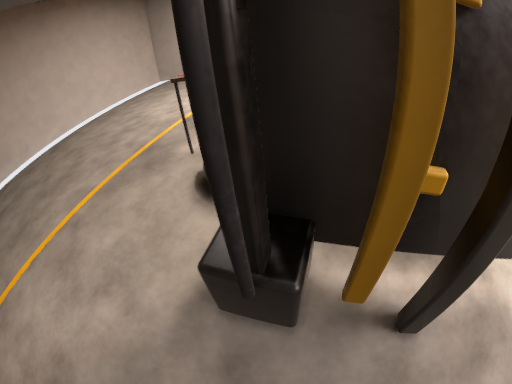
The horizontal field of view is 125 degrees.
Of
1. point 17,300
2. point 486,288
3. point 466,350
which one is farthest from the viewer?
point 17,300

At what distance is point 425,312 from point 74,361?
5.600ft

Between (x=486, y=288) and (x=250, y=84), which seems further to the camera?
(x=486, y=288)

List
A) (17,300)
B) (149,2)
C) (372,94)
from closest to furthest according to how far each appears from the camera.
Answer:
1. (372,94)
2. (17,300)
3. (149,2)

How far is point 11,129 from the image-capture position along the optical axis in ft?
9.673

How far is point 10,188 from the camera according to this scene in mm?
2537

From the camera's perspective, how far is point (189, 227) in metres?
1.545

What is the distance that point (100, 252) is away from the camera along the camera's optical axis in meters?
1.400

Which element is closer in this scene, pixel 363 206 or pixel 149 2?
pixel 363 206

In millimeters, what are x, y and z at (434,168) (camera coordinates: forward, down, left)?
(620, -78, -592)

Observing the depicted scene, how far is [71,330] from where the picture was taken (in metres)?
0.909

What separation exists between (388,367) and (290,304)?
59.0cm

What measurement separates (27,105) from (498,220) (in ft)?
21.976

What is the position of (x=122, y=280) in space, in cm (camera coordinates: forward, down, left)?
(121.5, 54.5, 82.2)

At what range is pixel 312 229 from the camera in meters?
0.921

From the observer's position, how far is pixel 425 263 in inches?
42.95

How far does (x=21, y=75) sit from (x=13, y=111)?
0.831 m

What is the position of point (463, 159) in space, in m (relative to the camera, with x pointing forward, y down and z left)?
(0.568, -0.110, -0.699)

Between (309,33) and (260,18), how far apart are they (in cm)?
14.5

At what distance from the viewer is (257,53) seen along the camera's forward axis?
609 millimetres

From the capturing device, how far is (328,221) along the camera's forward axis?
3.046ft

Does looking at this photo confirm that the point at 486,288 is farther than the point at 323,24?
Yes

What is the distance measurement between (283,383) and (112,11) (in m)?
8.476
